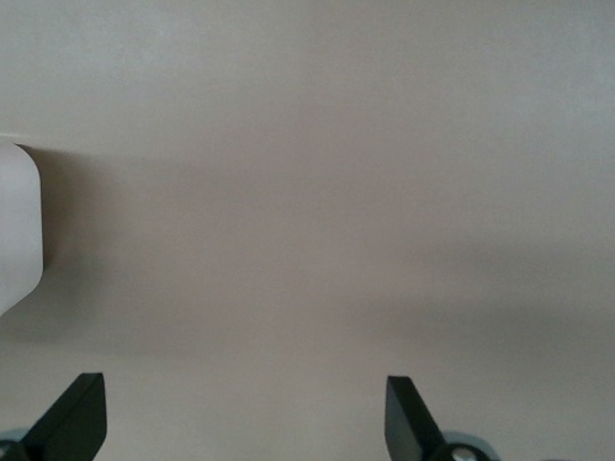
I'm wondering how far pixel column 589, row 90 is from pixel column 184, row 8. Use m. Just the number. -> 0.457
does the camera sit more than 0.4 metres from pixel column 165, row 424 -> Yes.
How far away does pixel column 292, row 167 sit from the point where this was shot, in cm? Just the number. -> 55.6
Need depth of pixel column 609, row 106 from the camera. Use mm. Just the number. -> 534
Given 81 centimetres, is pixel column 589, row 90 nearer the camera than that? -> Yes.
